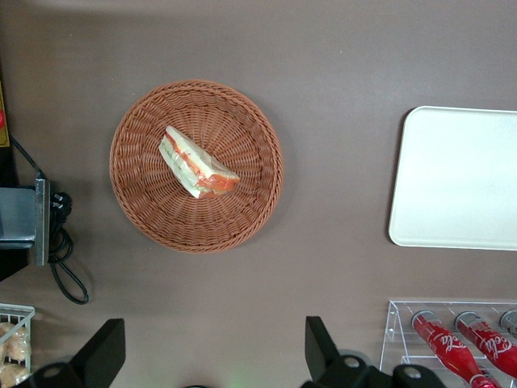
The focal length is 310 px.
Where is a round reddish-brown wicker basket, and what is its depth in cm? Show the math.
Position in the image: (130, 186)
Edges: (109, 166), (283, 166)
Size in pixels = 283 - 109 = 174 px
Physical size ~ 29.3 cm
Depth = focal length * physical size / size in pixels = 310 * 29.3 / 174 = 52.2 cm
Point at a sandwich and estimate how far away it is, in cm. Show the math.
Position in the image: (198, 164)
Edges: (181, 183), (204, 151)
Size in pixels = sqrt((204 - 181)**2 + (183 - 151)**2) = 39 px
Physical size ~ 6.3 cm
Depth = focal length * physical size / size in pixels = 310 * 6.3 / 39 = 50.1 cm
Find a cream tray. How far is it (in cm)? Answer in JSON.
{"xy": [456, 179], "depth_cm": 59.6}
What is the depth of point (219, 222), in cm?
58.9
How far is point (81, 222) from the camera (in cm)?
60.9
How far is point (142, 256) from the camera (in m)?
0.625
